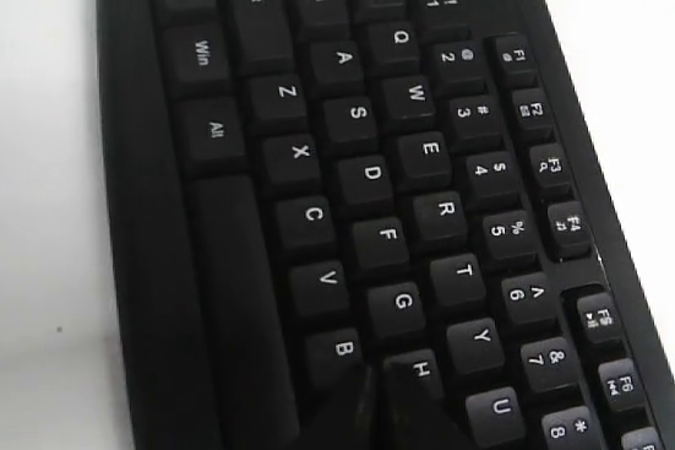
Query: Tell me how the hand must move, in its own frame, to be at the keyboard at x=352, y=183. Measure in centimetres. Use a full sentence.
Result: Shift 0.6 centimeters to the left, 3.7 centimeters up and 6.6 centimeters forward.
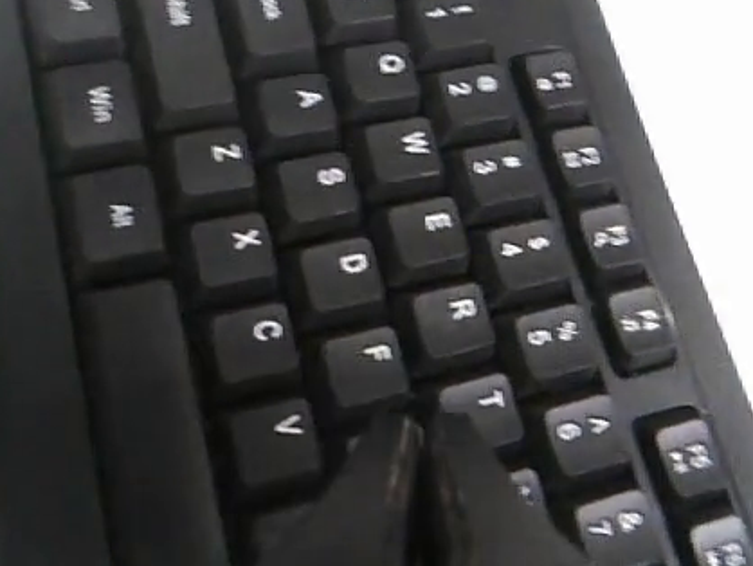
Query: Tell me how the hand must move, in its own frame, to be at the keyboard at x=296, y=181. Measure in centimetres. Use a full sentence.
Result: Shift 2.3 centimeters to the left, 2.9 centimeters up and 7.1 centimeters forward.
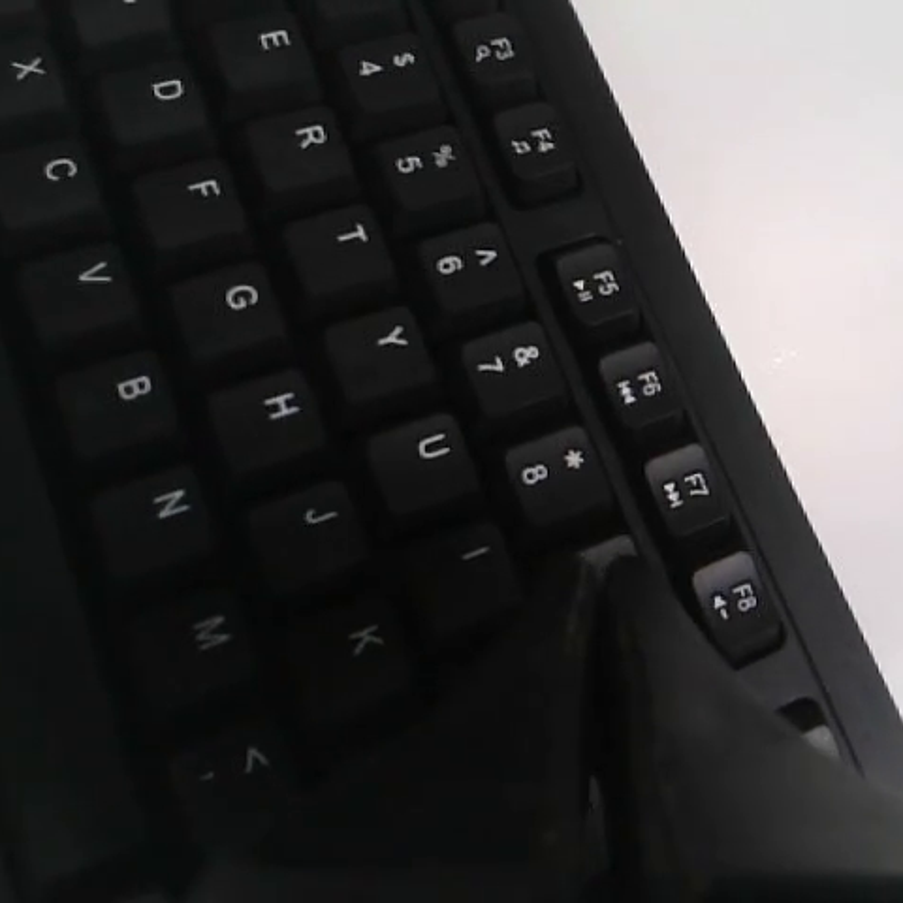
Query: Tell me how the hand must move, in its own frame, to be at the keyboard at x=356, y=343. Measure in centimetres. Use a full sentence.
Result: Shift 3.8 centimeters to the left, 3.3 centimeters up and 4.1 centimeters forward.
